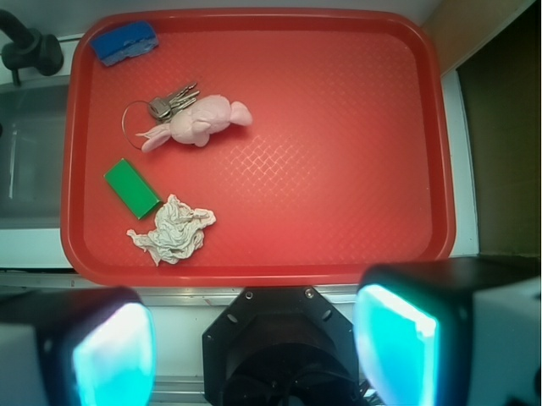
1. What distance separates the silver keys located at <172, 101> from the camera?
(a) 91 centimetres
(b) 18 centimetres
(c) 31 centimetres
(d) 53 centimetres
(c)
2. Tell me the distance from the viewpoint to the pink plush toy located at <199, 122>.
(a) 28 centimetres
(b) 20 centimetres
(a)
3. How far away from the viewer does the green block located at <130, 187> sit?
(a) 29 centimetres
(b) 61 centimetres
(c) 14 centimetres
(a)
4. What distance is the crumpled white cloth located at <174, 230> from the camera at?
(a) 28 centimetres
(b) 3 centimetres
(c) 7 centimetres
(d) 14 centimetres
(a)
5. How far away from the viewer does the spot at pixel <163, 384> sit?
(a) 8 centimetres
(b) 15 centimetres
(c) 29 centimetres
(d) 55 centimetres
(c)
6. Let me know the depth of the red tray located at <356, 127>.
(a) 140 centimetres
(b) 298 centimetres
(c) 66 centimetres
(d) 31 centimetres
(d)
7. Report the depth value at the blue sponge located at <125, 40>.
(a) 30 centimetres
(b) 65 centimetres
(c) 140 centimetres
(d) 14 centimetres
(a)
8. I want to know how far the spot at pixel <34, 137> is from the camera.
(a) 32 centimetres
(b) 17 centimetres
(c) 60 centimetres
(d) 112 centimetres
(a)
